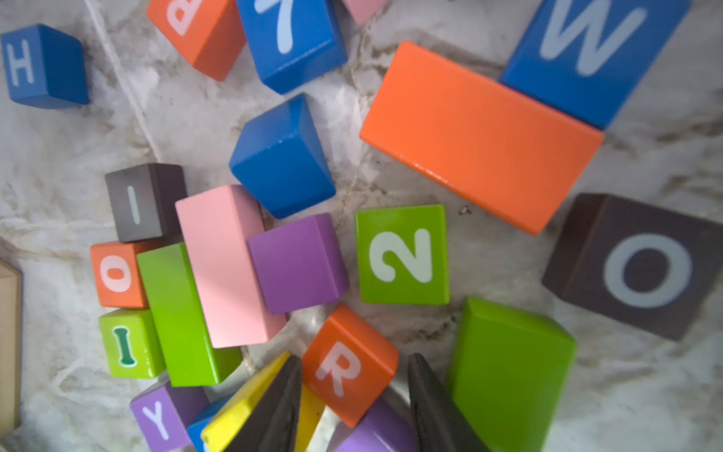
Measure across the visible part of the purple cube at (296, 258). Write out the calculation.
Real size ≈ 2.9 cm
Endpoints: (287, 225), (311, 306)
Size in the image = √((311 - 287)² + (306 - 225)²) = 84 px
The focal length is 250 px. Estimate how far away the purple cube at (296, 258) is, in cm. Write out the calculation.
Depth = focal length × real size / size in the image = 250 × 2.9 / 84 = 8.6 cm
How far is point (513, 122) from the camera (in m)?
0.069
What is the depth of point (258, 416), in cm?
6.7
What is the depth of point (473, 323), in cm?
7.8
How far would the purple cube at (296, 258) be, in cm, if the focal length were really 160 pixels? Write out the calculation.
Depth = focal length × real size / size in the image = 160 × 2.9 / 84 = 5.5 cm
